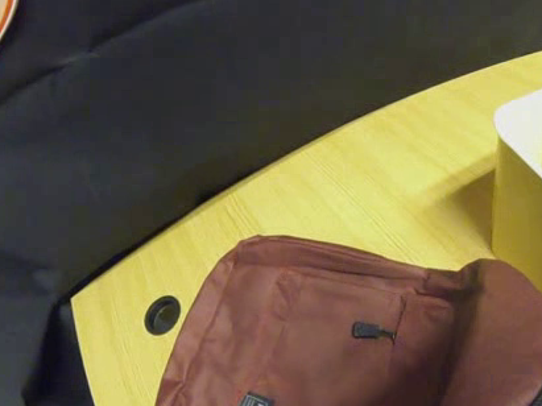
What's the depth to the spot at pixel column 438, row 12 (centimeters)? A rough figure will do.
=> 47 cm
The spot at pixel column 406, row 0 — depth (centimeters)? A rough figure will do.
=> 44 cm
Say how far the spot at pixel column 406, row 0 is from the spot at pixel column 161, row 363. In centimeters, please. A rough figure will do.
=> 54 cm
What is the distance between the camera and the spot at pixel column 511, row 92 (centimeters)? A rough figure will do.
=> 54 cm
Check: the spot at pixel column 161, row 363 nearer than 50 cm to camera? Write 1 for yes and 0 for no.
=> 1
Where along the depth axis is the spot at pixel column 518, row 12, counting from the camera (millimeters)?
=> 492 mm
